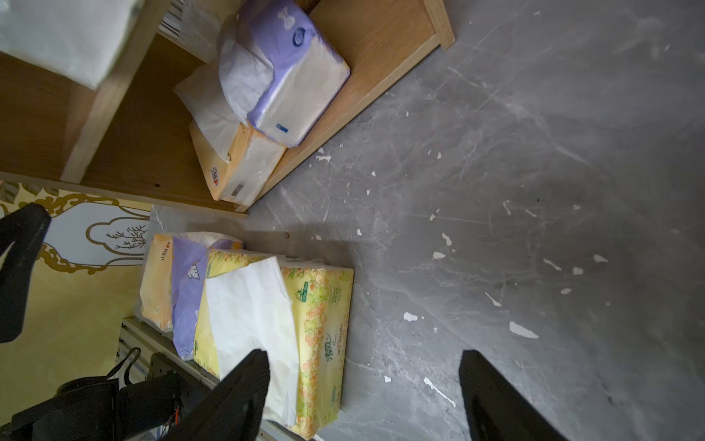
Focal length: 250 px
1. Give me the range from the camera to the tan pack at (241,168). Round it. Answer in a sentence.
In this image, the depth of the tan pack at (241,168) is roughly 11in.
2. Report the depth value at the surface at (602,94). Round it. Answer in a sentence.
Measured from the camera, the surface at (602,94) is 6in away.
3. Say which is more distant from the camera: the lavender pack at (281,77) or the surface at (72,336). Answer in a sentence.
Of the lavender pack at (281,77) and the surface at (72,336), the more distant from the viewpoint is the surface at (72,336).
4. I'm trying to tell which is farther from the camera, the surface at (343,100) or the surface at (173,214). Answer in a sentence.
Between the surface at (343,100) and the surface at (173,214), the one lying at greater depth is the surface at (173,214).
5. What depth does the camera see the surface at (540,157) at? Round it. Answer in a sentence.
The surface at (540,157) sits 7in from the camera.
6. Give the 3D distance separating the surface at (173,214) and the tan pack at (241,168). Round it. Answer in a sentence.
A string stretched from the surface at (173,214) to the tan pack at (241,168) would measure 13in.
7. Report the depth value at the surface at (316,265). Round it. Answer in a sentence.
The surface at (316,265) appears at a camera distance of 9in.
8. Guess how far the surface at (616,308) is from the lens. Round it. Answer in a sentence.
The depth of the surface at (616,308) is 6in.
